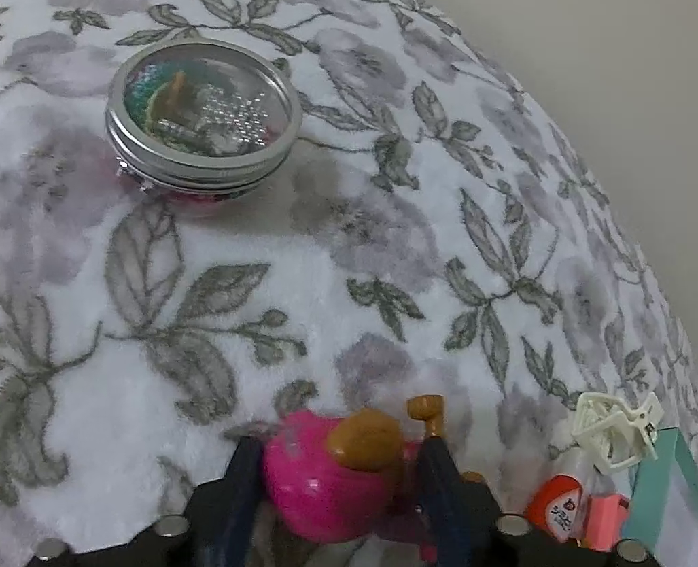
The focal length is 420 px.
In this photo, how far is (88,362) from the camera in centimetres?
10.7

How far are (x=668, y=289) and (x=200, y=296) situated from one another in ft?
1.632

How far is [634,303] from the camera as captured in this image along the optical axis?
1.018ft

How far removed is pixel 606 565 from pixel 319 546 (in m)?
0.093

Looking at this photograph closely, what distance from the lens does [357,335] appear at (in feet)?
0.517

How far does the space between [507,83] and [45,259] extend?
373mm

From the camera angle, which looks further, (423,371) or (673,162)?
(673,162)

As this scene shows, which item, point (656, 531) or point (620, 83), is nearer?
point (656, 531)

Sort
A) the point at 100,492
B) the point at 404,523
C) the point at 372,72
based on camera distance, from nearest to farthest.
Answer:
the point at 100,492
the point at 404,523
the point at 372,72

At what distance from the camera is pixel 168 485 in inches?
4.13

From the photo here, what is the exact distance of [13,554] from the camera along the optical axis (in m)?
0.071

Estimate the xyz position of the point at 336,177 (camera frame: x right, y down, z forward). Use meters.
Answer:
(-0.006, -0.047, 0.183)

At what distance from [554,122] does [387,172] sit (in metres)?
0.277

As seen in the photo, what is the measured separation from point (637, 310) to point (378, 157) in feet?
0.906

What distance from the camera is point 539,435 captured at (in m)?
0.189

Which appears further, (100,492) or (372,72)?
(372,72)

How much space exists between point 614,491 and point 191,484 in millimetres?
261

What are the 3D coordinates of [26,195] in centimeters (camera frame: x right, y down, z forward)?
(-11.1, -3.5, 11.2)

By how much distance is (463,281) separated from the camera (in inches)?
7.84

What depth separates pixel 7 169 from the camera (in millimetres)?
110

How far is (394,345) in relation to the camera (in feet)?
0.539

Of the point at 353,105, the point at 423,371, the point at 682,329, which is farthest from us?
the point at 682,329

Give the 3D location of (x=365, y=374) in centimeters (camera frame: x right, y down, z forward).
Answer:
(0.6, 3.4, 15.3)
